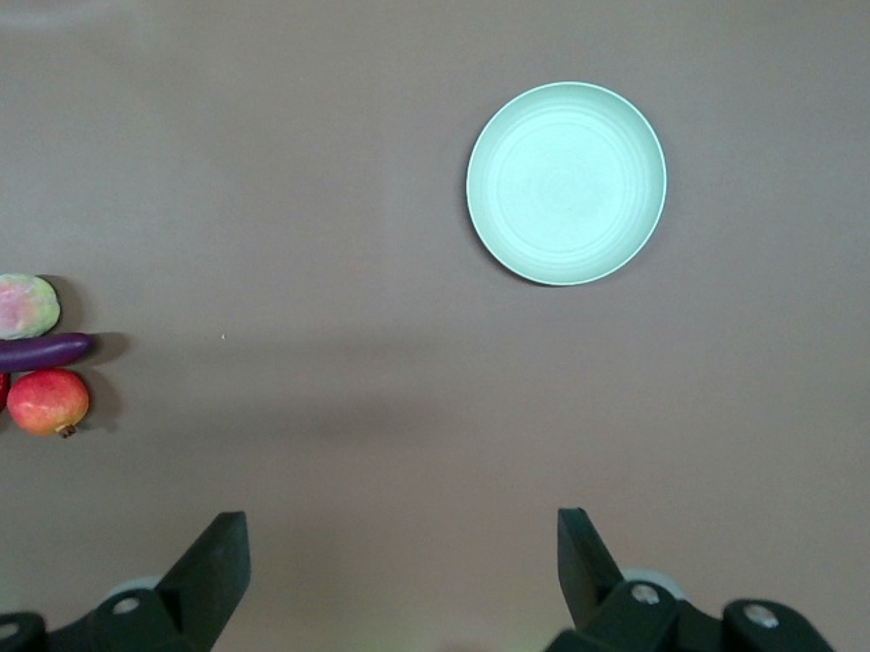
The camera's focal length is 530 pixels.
[INFO] the green plate - width: 226 mm.
